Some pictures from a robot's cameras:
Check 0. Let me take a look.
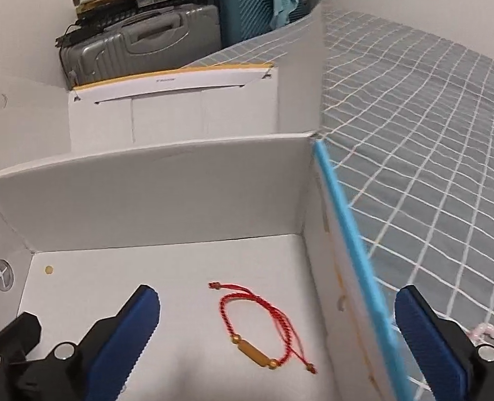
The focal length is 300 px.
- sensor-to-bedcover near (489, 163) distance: 396 mm
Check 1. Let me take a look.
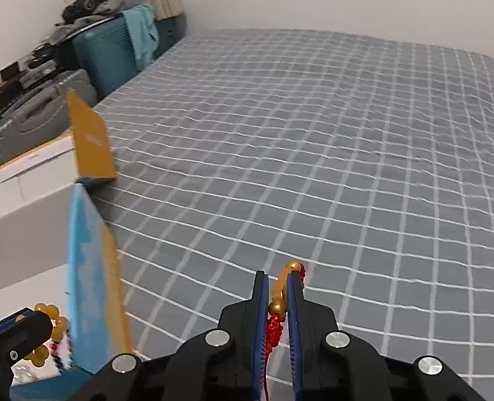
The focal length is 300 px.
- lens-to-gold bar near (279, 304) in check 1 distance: 112 mm
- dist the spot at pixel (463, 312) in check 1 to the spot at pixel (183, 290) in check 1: 325 mm
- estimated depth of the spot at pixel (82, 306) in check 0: 255 mm
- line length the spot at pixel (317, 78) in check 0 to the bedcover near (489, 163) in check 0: 408 mm
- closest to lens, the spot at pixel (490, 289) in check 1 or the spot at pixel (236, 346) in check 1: The spot at pixel (236, 346) in check 1
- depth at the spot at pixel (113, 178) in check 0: 235 mm
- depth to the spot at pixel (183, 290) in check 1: 335 mm
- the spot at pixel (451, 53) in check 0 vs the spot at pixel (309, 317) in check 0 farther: The spot at pixel (451, 53) in check 0
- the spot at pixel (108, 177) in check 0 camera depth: 234 mm
